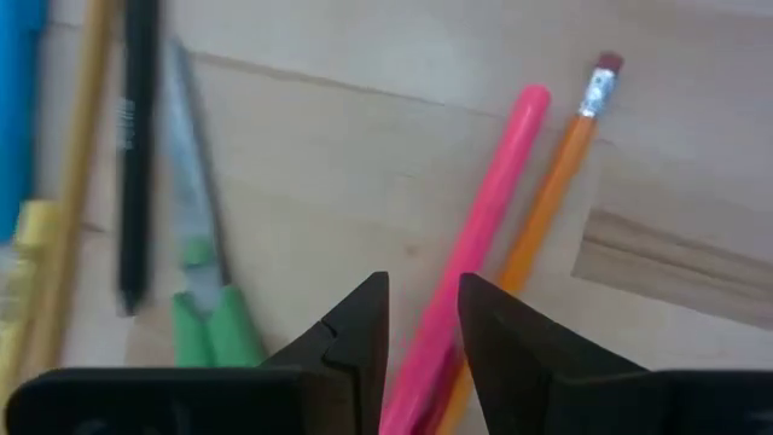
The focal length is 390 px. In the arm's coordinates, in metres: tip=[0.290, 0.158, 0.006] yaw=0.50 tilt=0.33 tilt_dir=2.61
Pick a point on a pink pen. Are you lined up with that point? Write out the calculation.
Pink pen: at (433, 349)
Where the gripper would land: (430, 267)
Gap right in the picture ~ 0.002 m
Gap up in the picture ~ -0.026 m
Picture right, in the arm's axes = (cos(yaw), sin(yaw)) = (cos(0.50), sin(0.50)) = (0.878, 0.479)
Picture up, in the arm's axes = (-sin(yaw), cos(yaw)) = (-0.479, 0.878)
Move = gap right * picture right + gap up * picture up = 0.002 * (0.878, 0.479) + (-0.026) * (-0.479, 0.878) = (0.014, -0.022) m
Target = tip + move = (0.290, 0.158) + (0.014, -0.022) = (0.304, 0.136) m
Distance to move = sqrt(0.014**2 + (-0.022)**2) = 0.026 m
Lined up (within 0.02 m)? 0.026 >= 0.02, so no
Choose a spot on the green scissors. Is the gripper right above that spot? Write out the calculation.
Green scissors: at (215, 336)
Where the gripper would land: (430, 267)
Gap right in the picture ~ -0.078 m
Gap up in the picture ~ -0.028 m
Picture right, in the arm's axes = (cos(yaw), sin(yaw)) = (cos(0.50), sin(0.50)) = (0.878, 0.479)
Picture up, in the arm's axes = (-sin(yaw), cos(yaw)) = (-0.479, 0.878)
Move = gap right * picture right + gap up * picture up = -0.078 * (0.878, 0.479) + (-0.028) * (-0.479, 0.878) = (-0.055, -0.062) m
Target = tip + move = (0.290, 0.158) + (-0.055, -0.062) = (0.235, 0.096) m
Distance to move = sqrt((-0.055)**2 + (-0.062)**2) = 0.083 m
Lined up (within 0.02 m)? 0.083 >= 0.02, so no
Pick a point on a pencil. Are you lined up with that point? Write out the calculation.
Pencil: at (573, 149)
Where the gripper would land: (430, 267)
Gap right in the picture ~ 0.044 m
Gap up in the picture ~ 0.040 m
Picture right, in the arm's axes = (cos(yaw), sin(yaw)) = (cos(0.50), sin(0.50)) = (0.878, 0.479)
Picture up, in the arm's axes = (-sin(yaw), cos(yaw)) = (-0.479, 0.878)
Move = gap right * picture right + gap up * picture up = 0.044 * (0.878, 0.479) + 0.040 * (-0.479, 0.878) = (0.019, 0.056) m
Target = tip + move = (0.290, 0.158) + (0.019, 0.056) = (0.309, 0.214) m
Distance to move = sqrt(0.019**2 + 0.056**2) = 0.059 m
Lined up (within 0.02 m)? 0.059 >= 0.02, so no
